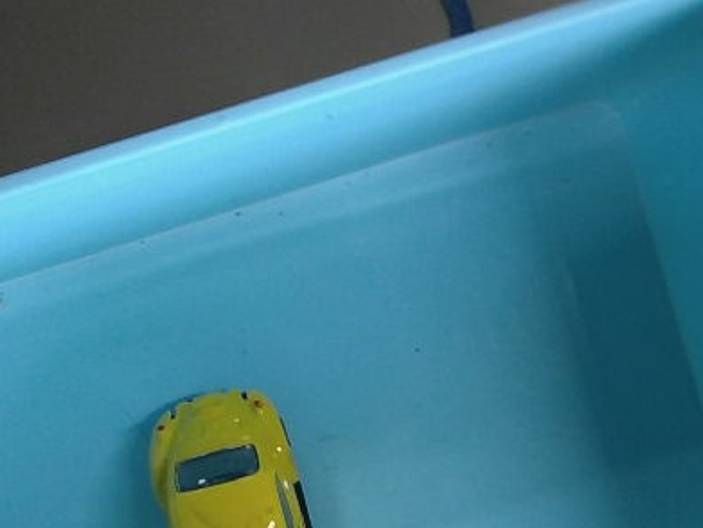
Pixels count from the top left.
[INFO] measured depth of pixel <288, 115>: 8 in
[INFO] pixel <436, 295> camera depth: 12 in
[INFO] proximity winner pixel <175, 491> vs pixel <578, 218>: pixel <175, 491>
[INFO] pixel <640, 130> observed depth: 12 in
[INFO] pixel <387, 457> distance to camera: 12 in
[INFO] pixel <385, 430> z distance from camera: 12 in
